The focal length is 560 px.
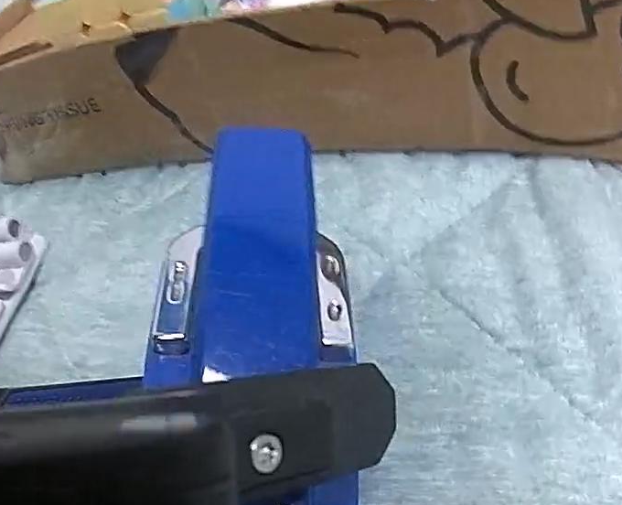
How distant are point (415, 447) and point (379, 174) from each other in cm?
11.5

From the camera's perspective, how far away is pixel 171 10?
0.207 metres

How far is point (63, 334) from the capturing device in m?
0.191

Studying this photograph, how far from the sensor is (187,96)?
0.742 feet

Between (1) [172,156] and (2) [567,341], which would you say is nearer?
(2) [567,341]

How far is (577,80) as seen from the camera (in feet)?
0.594

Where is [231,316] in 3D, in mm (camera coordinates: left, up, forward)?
(15, -12, 105)

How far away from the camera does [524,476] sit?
0.124 meters

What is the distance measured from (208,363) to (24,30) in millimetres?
283

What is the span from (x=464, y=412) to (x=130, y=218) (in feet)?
0.525

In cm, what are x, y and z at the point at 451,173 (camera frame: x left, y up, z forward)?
(-5.4, 3.2, 21.2)

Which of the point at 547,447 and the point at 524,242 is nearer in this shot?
the point at 547,447

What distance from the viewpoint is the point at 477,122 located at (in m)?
0.207

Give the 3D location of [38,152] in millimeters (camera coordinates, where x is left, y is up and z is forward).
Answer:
(137, 57, 265)

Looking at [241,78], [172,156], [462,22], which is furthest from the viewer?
[172,156]

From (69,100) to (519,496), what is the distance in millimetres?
235

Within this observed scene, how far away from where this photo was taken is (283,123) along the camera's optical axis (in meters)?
0.228

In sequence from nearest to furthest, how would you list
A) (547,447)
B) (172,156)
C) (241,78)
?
(547,447) < (241,78) < (172,156)

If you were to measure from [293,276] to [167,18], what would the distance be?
14.5 cm

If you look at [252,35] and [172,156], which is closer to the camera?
[252,35]

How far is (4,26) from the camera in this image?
299mm

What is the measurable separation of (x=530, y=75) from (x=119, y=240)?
17.2 centimetres

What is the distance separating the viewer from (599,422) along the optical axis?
129 mm
